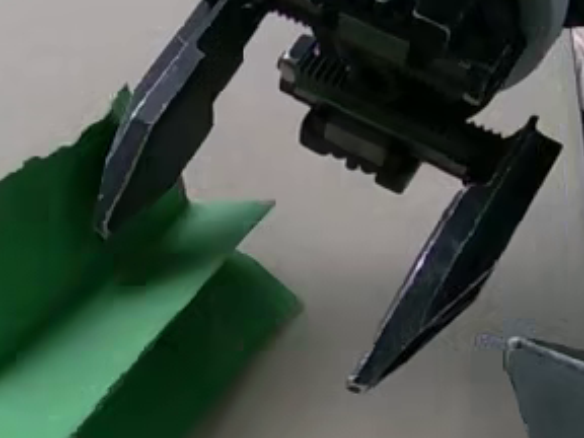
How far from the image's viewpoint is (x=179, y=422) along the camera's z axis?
0.673 feet

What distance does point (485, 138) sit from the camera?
211 millimetres

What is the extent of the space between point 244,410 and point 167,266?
45 mm

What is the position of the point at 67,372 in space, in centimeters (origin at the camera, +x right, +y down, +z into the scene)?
(-5.2, 3.6, 18.1)

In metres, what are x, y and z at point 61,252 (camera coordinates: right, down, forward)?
(-0.059, 0.008, 0.200)

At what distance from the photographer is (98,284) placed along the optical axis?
0.695 ft

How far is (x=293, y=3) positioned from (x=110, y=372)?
10.4cm

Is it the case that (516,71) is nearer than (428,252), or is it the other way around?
(428,252)

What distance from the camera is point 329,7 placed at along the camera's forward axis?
201 millimetres

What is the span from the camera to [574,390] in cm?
9.2

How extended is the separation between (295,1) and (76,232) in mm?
81

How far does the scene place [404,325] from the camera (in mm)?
177

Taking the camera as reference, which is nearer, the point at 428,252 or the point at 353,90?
the point at 428,252

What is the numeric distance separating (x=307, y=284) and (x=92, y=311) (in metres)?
0.082

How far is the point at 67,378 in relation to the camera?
179mm

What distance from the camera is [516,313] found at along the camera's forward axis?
28.3cm

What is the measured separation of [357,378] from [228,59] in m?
0.095

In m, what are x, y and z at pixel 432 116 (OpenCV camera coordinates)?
(0.035, -0.026, 0.217)

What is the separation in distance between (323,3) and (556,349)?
0.126 metres

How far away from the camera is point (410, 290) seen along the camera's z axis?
0.591ft

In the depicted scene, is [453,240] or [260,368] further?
[260,368]
